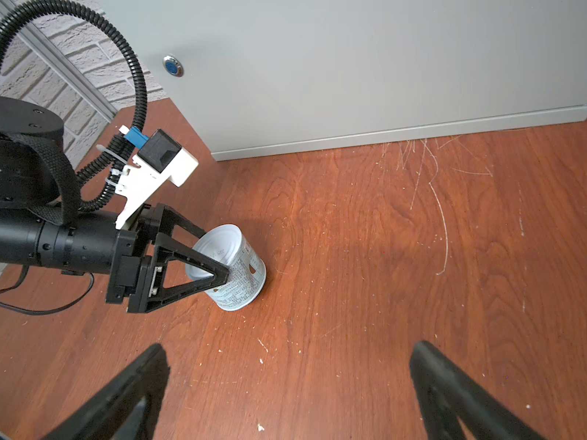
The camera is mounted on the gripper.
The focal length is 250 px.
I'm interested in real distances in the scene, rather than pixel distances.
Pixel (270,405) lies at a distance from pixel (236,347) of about 0.070 m.
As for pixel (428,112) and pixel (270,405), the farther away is pixel (428,112).
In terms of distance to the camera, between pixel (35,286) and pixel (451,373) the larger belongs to pixel (35,286).
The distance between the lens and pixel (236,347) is 0.299 m.
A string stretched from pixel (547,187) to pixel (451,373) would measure 0.315 m.
